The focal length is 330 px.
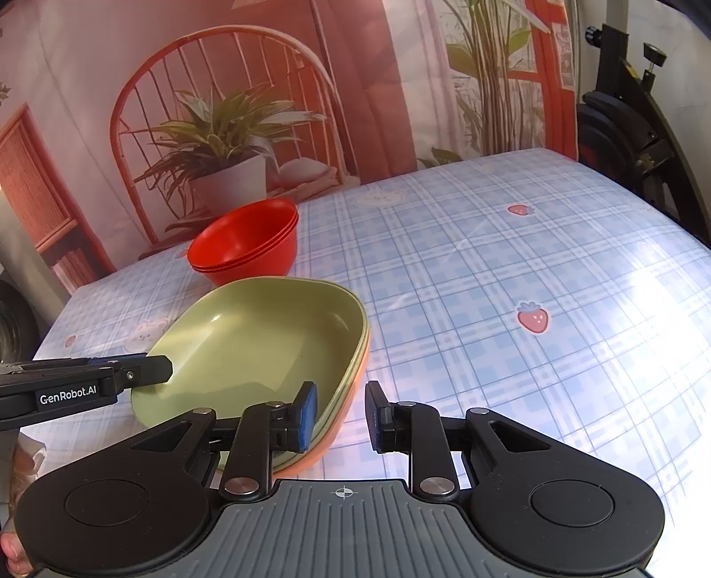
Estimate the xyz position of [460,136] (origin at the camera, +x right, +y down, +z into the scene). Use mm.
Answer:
(224, -325, 531)

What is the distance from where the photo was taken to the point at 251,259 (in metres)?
0.28

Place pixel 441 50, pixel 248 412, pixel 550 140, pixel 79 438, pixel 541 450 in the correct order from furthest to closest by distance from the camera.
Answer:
pixel 550 140, pixel 441 50, pixel 79 438, pixel 248 412, pixel 541 450

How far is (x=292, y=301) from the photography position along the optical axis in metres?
0.21

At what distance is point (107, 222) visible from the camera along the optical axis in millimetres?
537

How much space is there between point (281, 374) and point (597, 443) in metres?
0.20

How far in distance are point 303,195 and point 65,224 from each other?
20.56 inches

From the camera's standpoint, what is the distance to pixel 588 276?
224 millimetres

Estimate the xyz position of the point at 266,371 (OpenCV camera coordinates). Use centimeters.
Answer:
(-4.5, 3.8, 19.9)

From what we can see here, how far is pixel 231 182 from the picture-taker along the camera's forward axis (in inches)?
21.13

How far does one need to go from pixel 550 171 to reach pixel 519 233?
0.595ft

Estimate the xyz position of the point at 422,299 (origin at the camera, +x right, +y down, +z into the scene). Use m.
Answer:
(0.066, -0.008, 0.260)

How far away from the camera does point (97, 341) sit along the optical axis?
1.155 feet

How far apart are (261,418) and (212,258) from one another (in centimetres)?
28.5

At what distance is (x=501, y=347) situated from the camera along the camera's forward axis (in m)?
0.21

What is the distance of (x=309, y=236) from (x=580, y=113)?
74.7 cm

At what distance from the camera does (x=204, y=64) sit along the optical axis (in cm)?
38.7

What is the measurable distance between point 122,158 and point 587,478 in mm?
684

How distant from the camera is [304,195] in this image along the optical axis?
581 millimetres

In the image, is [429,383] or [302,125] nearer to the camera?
[429,383]

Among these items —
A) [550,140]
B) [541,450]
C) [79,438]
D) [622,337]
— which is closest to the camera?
[541,450]

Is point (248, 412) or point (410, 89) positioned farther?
point (410, 89)

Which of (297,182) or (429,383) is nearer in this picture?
(429,383)
